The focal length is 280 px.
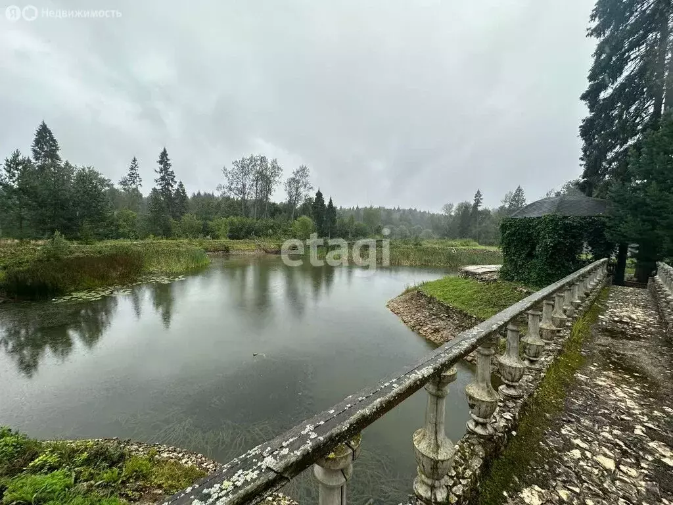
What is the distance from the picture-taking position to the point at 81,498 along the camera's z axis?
264cm

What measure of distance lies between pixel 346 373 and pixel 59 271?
558 inches

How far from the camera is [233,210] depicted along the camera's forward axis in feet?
153

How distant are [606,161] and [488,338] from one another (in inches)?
676

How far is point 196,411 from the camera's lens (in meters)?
5.10

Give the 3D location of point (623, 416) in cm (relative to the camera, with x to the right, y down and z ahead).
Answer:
(247, 141, 240)

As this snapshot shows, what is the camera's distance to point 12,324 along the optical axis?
8.63 metres

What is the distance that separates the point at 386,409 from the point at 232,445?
4.42 metres

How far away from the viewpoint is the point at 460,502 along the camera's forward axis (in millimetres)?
1454

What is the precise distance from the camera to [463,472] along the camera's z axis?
1.60m

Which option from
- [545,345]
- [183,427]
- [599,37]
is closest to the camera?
[545,345]

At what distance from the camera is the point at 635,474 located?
1.81 meters

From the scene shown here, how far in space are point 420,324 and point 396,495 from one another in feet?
22.5

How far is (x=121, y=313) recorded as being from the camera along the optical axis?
33.6ft

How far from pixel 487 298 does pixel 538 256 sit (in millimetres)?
3723

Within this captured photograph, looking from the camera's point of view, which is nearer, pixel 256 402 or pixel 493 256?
pixel 256 402

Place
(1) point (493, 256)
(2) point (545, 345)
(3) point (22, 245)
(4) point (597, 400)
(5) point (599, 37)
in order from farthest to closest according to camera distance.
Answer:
(1) point (493, 256) → (3) point (22, 245) → (5) point (599, 37) → (2) point (545, 345) → (4) point (597, 400)

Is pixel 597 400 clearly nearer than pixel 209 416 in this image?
Yes

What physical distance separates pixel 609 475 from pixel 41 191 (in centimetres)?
3452

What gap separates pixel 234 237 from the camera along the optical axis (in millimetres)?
38656

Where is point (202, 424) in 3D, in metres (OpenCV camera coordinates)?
(-2.31, 2.95, 4.79)

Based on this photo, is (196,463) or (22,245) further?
(22,245)

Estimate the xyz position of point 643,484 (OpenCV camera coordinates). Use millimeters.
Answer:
(1911, 1441, 1737)
